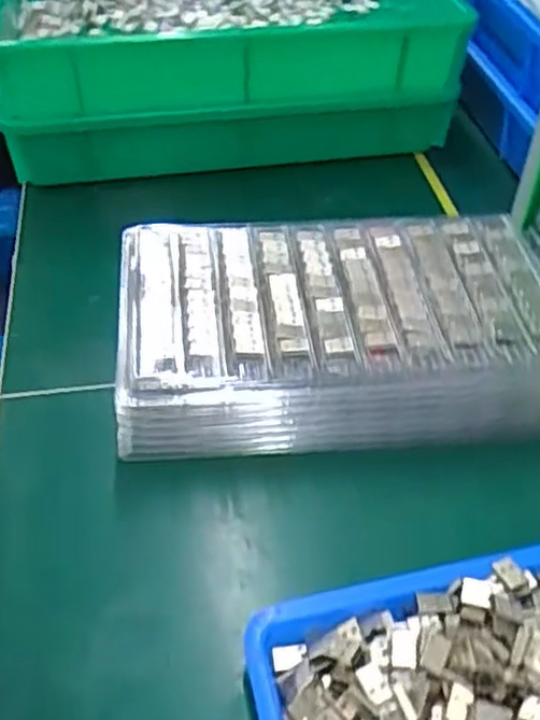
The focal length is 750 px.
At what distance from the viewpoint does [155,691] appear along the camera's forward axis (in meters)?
0.41

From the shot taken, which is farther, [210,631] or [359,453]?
[359,453]

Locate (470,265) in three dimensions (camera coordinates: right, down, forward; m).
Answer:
(0.144, -0.068, 0.538)

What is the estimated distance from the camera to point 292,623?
40.4 centimetres

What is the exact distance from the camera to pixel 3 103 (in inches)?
26.02

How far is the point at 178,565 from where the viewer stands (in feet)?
1.48

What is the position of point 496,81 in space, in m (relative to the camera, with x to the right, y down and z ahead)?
(0.217, -0.267, 0.712)

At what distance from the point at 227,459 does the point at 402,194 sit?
0.42 m

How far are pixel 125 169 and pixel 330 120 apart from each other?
0.677 feet

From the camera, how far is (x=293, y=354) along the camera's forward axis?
19.06 inches

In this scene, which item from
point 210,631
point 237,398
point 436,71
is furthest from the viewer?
point 436,71

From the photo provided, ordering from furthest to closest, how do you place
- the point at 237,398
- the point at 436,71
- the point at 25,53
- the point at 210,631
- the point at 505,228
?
the point at 436,71 → the point at 25,53 → the point at 505,228 → the point at 237,398 → the point at 210,631

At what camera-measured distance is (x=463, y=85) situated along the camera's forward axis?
71.8cm

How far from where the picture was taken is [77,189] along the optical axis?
0.74 meters

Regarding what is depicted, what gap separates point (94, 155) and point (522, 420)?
462mm

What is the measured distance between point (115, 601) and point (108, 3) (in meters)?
0.68

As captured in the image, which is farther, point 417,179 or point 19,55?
point 417,179

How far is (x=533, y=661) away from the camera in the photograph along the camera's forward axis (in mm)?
377

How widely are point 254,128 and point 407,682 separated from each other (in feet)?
1.70

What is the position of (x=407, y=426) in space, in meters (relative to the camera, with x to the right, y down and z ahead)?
(0.091, 0.044, 0.502)

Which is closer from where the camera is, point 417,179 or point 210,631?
point 210,631

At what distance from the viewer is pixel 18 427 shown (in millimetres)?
532

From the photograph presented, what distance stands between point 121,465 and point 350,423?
0.15 m
